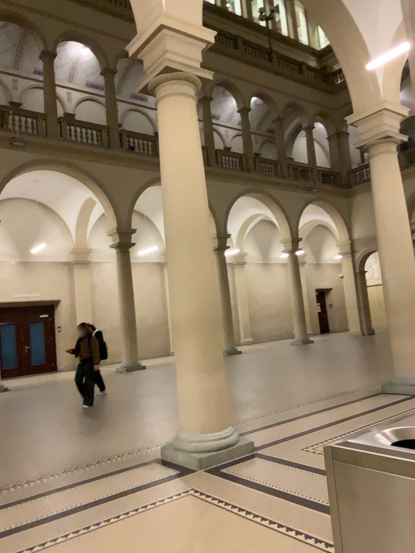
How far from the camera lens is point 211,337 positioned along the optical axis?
189 inches

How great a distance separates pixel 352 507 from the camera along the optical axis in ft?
4.53

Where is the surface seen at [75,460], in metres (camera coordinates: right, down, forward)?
(-1.36, 1.97, 4.78)

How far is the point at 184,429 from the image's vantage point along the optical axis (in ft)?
16.2

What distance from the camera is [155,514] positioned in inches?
136

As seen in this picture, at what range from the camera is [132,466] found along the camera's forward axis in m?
4.54

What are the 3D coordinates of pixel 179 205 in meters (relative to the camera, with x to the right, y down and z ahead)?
(-0.29, -0.70, 4.94)

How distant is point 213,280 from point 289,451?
1888 mm

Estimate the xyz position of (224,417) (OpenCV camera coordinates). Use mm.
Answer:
(194, 1553, 4883)

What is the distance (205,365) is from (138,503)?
1.50 metres

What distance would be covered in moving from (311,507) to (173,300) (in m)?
2.37

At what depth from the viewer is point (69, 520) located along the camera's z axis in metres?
3.47

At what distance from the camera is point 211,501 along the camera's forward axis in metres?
3.61

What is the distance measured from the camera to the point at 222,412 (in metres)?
4.84

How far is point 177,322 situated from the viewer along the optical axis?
4859mm
